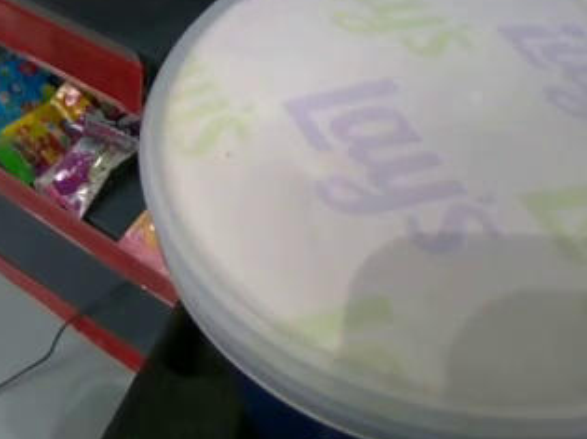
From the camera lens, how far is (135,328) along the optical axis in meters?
1.223

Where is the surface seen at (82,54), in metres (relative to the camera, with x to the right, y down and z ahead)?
(-0.159, -0.124, 0.479)

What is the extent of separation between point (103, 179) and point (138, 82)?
1.553ft

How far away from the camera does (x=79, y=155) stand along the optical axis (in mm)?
932

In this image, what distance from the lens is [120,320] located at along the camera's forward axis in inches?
48.61

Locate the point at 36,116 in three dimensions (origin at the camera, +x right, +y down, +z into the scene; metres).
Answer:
(-0.396, -0.159, 0.982)

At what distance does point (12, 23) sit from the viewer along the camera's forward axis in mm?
510

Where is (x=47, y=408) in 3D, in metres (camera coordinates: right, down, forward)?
(-0.494, 0.383, 1.279)

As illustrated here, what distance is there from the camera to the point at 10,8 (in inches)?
19.87

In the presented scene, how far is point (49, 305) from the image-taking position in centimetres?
130.3

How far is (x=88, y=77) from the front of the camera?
0.484 m

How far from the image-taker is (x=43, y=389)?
4.263 ft

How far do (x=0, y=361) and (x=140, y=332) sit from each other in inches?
13.89

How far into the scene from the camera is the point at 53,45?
494 mm
